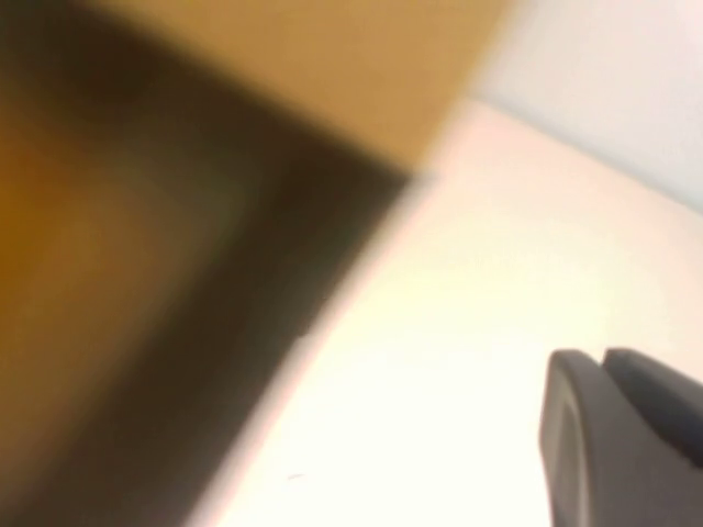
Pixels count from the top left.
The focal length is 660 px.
1. whats closer to the camera the point at (582, 334) or the point at (660, 397)
point at (660, 397)
2. Estimate how far from the lens the point at (594, 44) is. (in inches) Just the number.
27.0
3. distance camera the point at (472, 134)
(in inches) Just the number.
29.2
